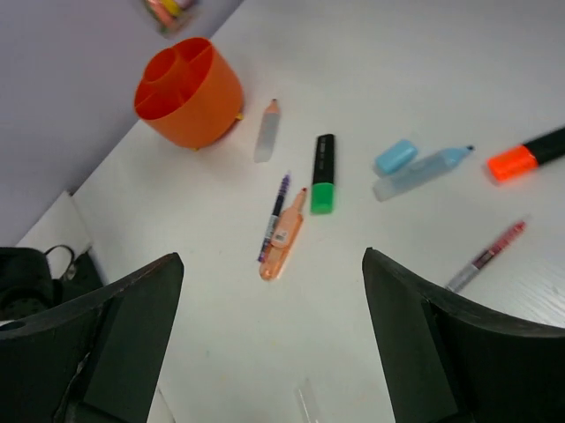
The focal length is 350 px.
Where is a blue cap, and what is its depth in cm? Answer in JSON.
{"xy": [403, 152], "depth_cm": 36.8}
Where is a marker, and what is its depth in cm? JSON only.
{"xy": [528, 156], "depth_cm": 30.9}
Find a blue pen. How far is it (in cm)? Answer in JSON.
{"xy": [274, 219], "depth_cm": 41.8}
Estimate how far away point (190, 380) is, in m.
0.39
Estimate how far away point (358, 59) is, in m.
0.47
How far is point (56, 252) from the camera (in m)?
0.61
